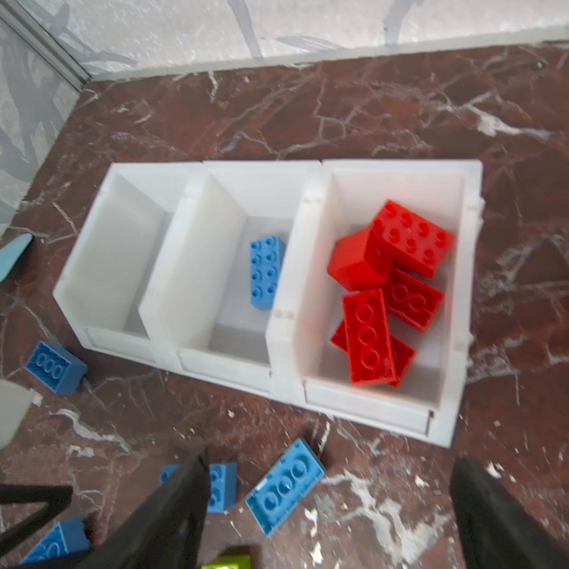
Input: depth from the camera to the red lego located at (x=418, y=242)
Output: ~250mm
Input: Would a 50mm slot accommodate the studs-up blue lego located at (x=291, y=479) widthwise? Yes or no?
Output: yes
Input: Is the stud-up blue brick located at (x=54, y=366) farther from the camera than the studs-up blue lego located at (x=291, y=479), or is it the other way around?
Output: the stud-up blue brick
